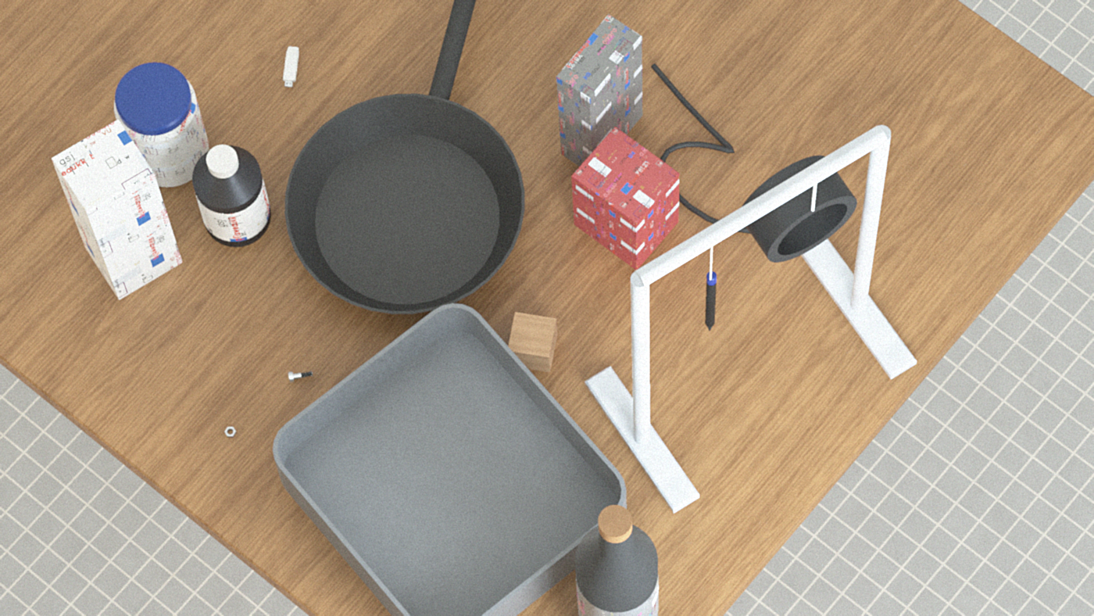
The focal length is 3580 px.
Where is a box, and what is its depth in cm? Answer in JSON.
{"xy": [625, 198], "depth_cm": 347.4}
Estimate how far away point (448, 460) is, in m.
3.505
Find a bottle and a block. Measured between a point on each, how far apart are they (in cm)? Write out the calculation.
Bottle: at (616, 568), depth ≈ 322.4 cm
Block: at (534, 340), depth ≈ 350.8 cm
Gap across the image ≈ 21.7 cm
Depth gap = 350.8 - 322.4 = 28.4 cm
Total distance = √(gap across the image² + depth gap²) = √(21.7² + 28.4²) = 35.7 cm
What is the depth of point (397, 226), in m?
3.599
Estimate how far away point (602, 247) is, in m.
3.588
